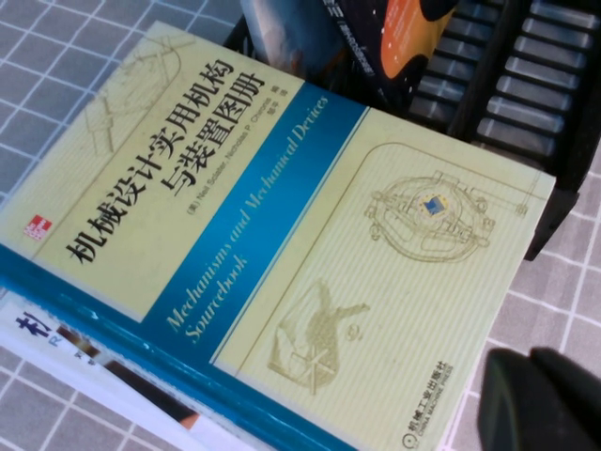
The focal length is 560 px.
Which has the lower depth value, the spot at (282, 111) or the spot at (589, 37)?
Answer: the spot at (282, 111)
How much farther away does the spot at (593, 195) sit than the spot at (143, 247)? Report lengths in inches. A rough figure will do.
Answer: around 5 inches
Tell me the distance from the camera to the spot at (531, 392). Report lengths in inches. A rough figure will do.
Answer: around 4 inches
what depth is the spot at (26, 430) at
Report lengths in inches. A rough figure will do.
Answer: around 15 inches
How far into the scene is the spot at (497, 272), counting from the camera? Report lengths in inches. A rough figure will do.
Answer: around 11 inches
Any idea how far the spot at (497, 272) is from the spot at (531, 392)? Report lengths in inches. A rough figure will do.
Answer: around 8 inches
